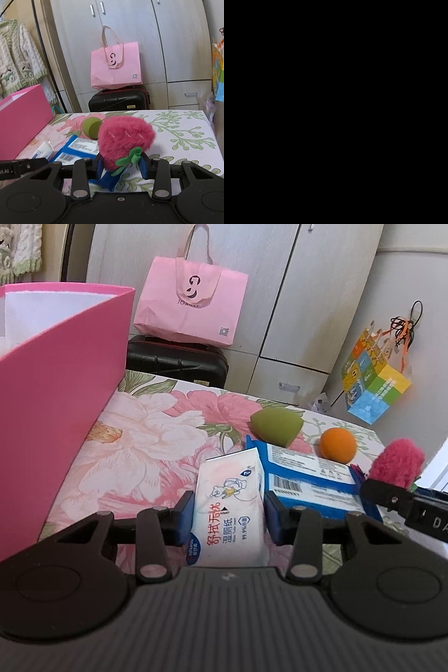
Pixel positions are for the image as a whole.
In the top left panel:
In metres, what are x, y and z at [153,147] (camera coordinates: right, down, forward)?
(0.063, 0.053, 0.198)

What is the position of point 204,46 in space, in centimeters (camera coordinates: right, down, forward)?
(58.7, -44.1, 67.5)

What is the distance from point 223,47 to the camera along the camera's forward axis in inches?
15.91

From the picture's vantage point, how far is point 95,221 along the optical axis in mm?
38

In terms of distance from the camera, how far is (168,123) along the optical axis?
0.242 m

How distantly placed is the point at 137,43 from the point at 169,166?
0.780 metres

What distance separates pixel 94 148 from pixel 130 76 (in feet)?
2.043

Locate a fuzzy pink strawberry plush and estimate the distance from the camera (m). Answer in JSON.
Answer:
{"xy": [125, 139], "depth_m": 0.114}

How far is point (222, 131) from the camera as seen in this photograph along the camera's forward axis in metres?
0.636

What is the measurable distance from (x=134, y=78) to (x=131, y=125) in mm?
668

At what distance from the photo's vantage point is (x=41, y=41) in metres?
0.692

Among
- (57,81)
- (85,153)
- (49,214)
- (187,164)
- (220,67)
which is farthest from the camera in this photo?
(57,81)

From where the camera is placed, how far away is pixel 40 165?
0.493ft

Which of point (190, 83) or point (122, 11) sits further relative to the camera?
point (190, 83)

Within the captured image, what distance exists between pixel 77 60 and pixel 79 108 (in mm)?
544

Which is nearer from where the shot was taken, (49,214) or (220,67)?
(49,214)

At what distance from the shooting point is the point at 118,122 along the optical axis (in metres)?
0.123

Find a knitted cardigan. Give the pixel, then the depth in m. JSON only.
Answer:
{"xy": [11, 56], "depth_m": 0.821}

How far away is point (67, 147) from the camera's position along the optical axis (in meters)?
0.217
